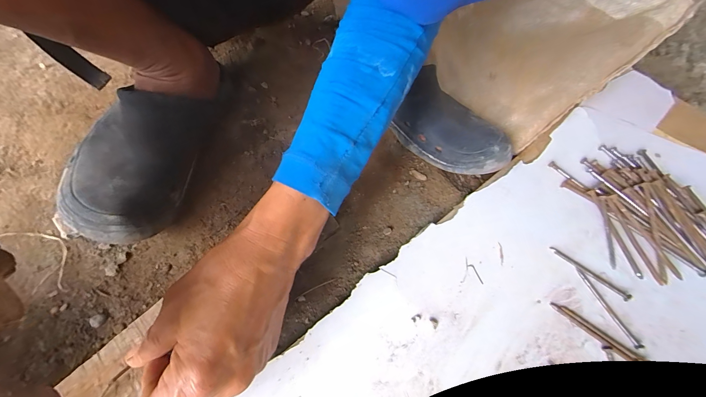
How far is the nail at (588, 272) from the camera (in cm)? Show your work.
Opposite edges: (549, 249), (630, 299)
Physical span ≈ 9.4 cm
Apparent span = √((630 - 549)² + (299 - 249)²) = 95 px
Focal length ≈ 300 px
Distance from the camera = focal length × physical span / apparent span = 300 × 9.4 / 95 = 29.7 cm
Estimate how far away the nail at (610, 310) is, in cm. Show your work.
Opposite edges: (574, 267), (640, 348)
Physical span ≈ 9.8 cm
Apparent span = √((640 - 574)² + (348 - 267)²) = 104 px
Distance from the camera = focal length × physical span / apparent span = 300 × 9.8 / 104 = 28.3 cm
